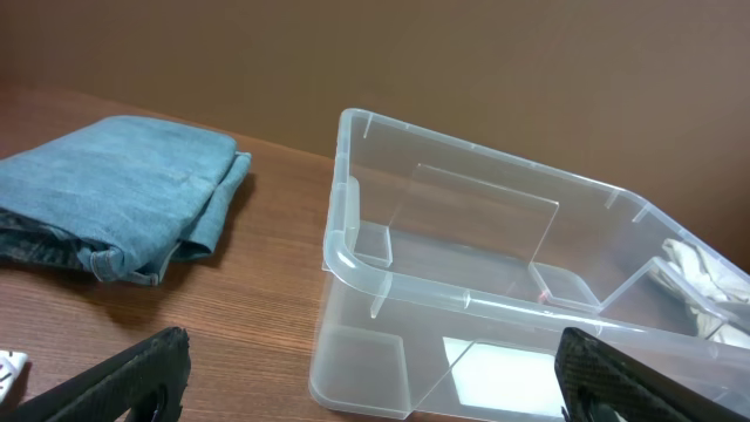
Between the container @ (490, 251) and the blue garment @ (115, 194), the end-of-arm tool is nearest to the blue garment.
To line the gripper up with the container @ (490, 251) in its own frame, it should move 149 mm right and 194 mm down.
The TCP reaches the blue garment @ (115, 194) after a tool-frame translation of 213 mm left, 50 mm down and 211 mm forward.
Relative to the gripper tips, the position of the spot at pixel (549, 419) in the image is lower.
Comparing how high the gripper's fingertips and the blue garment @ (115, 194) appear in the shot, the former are lower.
